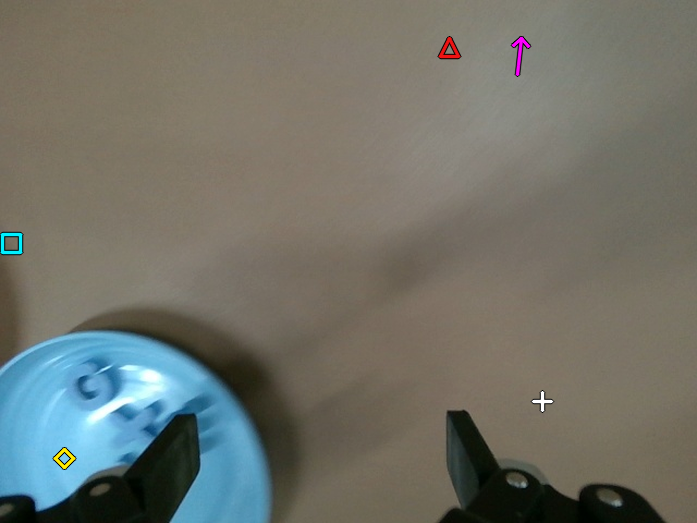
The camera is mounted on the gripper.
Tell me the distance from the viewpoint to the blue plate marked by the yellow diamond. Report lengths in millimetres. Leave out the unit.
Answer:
267
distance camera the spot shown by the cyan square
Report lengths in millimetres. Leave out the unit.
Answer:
260
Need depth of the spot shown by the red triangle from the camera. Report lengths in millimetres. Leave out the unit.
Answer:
229
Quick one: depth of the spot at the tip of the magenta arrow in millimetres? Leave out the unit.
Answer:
226
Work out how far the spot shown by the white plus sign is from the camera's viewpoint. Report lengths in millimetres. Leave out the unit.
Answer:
251
